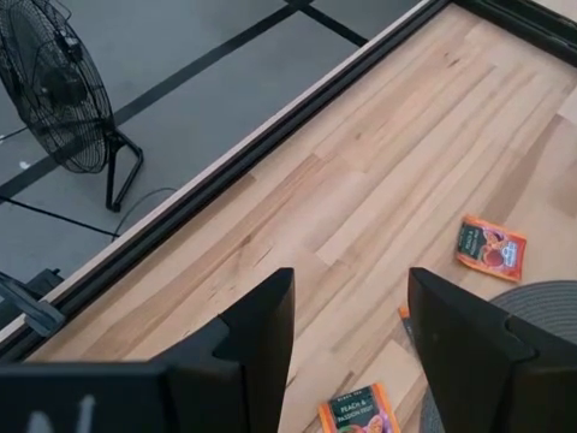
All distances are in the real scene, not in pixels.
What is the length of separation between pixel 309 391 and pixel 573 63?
630mm

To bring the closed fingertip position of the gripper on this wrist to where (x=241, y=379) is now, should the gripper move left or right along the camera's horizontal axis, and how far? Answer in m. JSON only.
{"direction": "left", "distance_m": 0.025}

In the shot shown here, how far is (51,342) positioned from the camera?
0.391 m

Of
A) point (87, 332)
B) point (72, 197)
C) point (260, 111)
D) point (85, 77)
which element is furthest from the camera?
point (260, 111)

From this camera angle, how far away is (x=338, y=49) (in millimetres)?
1851

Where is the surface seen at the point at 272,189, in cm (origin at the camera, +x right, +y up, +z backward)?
(-1.9, 3.3, -47.4)

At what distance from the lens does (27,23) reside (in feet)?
3.631

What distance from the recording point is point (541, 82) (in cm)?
56.2

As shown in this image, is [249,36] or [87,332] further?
[249,36]

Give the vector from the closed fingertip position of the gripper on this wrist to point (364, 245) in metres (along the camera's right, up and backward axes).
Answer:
(0.068, -0.013, -0.328)

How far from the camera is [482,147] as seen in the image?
1.650 feet

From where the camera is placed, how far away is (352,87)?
1.825 feet

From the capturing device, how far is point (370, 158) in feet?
1.627

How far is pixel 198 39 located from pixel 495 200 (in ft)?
5.816

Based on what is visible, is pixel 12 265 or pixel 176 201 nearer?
pixel 176 201

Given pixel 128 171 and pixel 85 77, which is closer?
pixel 85 77

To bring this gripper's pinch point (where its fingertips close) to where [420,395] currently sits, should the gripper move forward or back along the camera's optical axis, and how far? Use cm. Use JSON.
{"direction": "forward", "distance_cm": 25.2}

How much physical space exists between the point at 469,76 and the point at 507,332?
602 millimetres

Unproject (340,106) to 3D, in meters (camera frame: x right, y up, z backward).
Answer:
(0.073, 0.153, -0.538)

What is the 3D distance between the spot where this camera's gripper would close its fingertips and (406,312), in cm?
32.0

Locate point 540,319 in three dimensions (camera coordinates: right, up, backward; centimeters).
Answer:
(26.7, -10.9, -39.0)

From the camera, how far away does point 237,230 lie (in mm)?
448

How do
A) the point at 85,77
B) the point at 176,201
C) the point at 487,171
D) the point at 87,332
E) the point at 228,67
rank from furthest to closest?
the point at 228,67, the point at 85,77, the point at 487,171, the point at 176,201, the point at 87,332

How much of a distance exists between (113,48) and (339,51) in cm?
104.5

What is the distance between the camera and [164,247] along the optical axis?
440 mm

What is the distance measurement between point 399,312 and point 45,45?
1.216 m

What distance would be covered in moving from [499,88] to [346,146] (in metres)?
0.262
